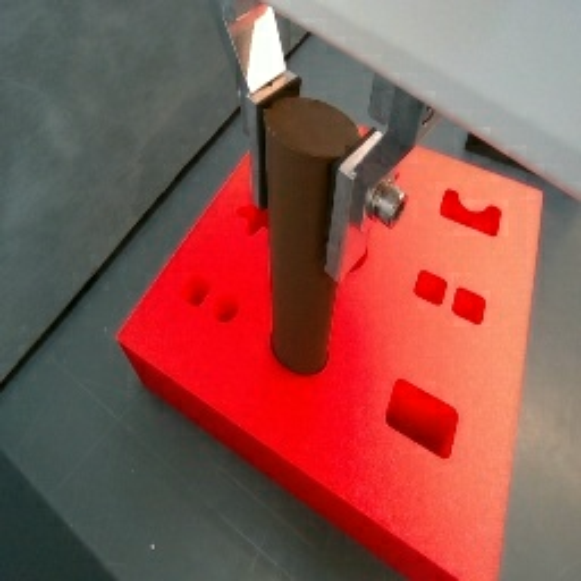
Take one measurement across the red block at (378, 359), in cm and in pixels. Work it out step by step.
True span: about 24.1 cm
Endpoints: (122, 329), (521, 376)
Apparent span = sqrt((521 - 122)^2 + (376 - 329)^2) = 402 px
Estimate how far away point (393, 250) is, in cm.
24.8
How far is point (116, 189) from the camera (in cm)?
33.0
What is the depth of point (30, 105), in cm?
29.1
